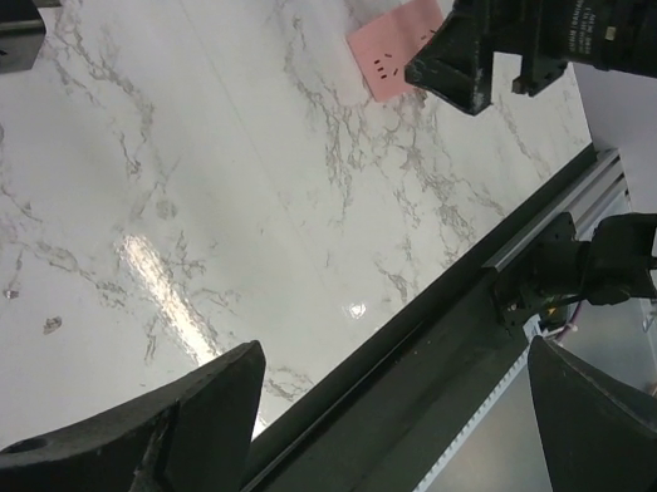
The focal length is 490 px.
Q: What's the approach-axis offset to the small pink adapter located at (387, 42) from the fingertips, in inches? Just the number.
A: 12.5
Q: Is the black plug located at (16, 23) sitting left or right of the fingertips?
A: left
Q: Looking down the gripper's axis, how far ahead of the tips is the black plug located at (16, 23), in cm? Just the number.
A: 14.6
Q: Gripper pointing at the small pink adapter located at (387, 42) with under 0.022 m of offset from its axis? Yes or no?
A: No.
